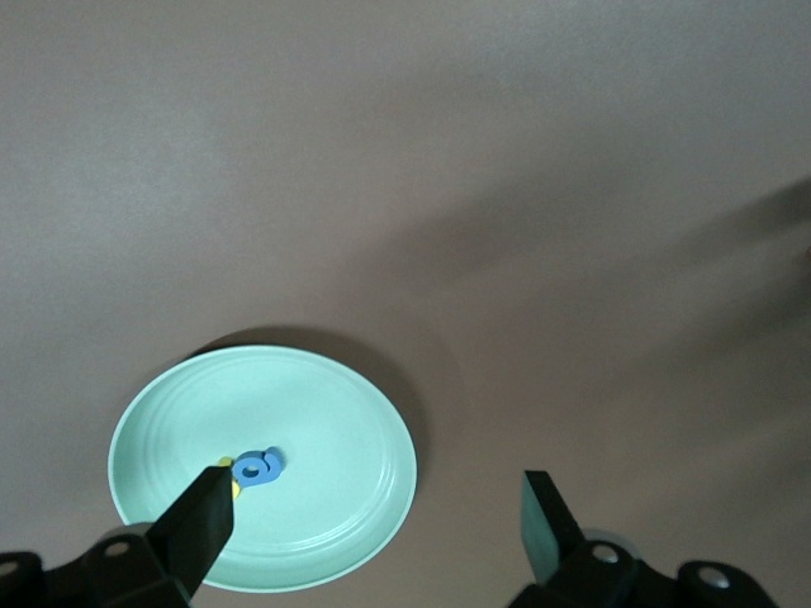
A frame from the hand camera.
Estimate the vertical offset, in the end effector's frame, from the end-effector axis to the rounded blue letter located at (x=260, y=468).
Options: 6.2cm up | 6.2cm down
6.2cm down
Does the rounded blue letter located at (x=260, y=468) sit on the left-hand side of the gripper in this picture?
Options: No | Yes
Yes
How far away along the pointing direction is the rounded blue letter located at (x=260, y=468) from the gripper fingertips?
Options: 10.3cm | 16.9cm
16.9cm
